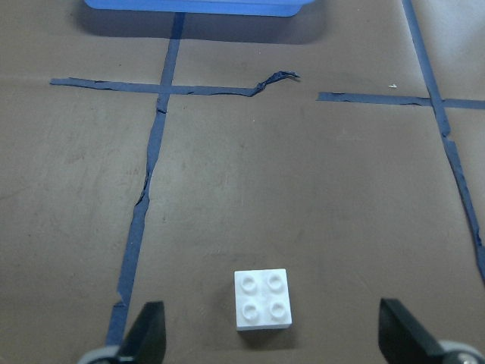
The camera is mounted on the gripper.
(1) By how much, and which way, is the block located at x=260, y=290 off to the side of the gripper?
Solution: 2 millimetres left
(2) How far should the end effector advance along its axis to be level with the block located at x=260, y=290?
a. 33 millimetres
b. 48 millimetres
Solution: b
